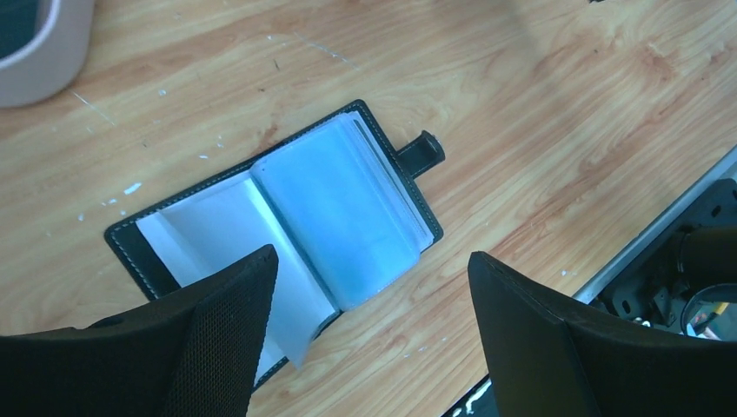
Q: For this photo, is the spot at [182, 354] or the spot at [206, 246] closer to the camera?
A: spot at [182, 354]
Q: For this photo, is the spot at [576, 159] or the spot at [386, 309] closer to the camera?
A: spot at [386, 309]
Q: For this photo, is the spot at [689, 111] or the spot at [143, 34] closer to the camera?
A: spot at [143, 34]
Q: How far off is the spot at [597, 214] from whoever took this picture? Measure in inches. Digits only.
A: 11.8
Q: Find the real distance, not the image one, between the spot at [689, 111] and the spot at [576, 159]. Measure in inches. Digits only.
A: 6.2
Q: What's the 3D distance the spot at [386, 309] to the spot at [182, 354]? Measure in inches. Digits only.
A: 6.4
